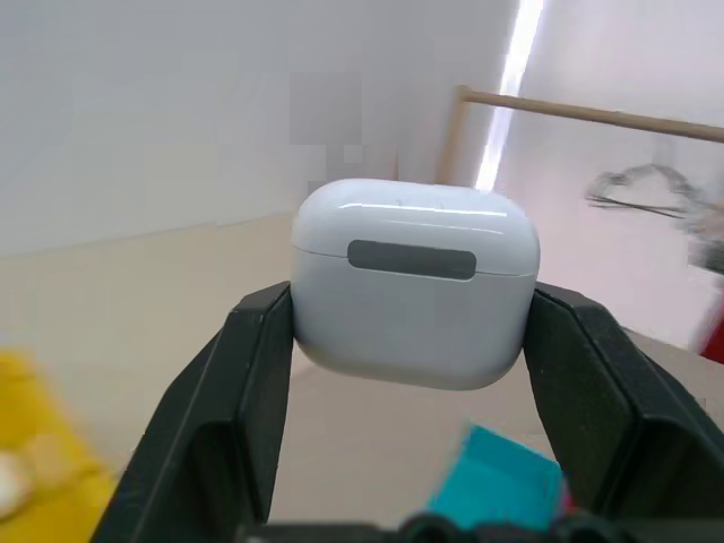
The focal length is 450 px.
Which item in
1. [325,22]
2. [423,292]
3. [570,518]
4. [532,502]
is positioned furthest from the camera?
[325,22]

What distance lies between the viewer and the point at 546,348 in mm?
85

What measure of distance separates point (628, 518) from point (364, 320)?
0.054 m

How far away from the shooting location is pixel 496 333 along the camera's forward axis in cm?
8.8

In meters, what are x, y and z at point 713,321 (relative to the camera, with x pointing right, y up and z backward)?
(0.749, -0.103, -0.937)

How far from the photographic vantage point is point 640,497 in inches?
2.50

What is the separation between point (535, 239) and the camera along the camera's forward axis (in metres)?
0.088

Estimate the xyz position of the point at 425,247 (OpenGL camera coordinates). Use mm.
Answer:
(12, 5, -85)

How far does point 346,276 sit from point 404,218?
1.6 cm

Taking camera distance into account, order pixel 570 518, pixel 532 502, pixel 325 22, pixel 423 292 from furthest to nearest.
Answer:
1. pixel 325 22
2. pixel 532 502
3. pixel 423 292
4. pixel 570 518

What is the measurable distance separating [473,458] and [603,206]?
0.892 meters

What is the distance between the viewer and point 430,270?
0.086m

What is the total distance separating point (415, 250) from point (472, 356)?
0.081 feet

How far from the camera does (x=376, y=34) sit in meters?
0.930

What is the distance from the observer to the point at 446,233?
0.084m

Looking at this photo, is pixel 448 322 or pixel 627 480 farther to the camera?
pixel 448 322

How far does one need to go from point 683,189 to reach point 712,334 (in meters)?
0.317

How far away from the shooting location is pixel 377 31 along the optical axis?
93.0 centimetres

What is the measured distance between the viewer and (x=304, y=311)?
92 mm

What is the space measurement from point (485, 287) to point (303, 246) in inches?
1.43

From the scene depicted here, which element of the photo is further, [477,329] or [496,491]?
[496,491]

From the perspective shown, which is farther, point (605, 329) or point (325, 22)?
point (325, 22)

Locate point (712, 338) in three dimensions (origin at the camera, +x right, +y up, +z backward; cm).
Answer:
(75.0, -14.0, -94.1)
